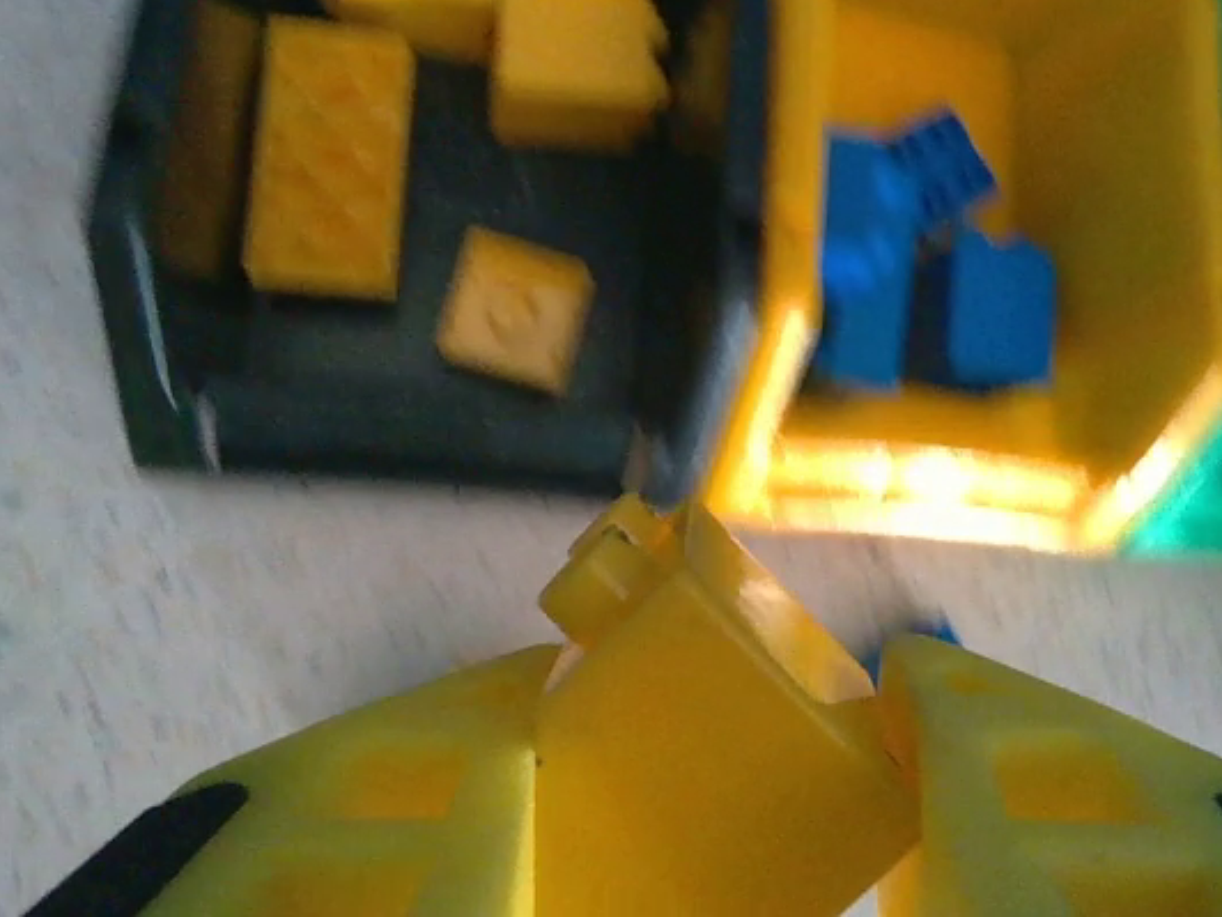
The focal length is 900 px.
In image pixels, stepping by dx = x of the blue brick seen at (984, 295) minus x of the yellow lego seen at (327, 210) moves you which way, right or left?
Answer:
right
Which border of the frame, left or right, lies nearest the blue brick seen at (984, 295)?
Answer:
right
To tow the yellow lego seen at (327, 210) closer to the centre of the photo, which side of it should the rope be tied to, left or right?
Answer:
right
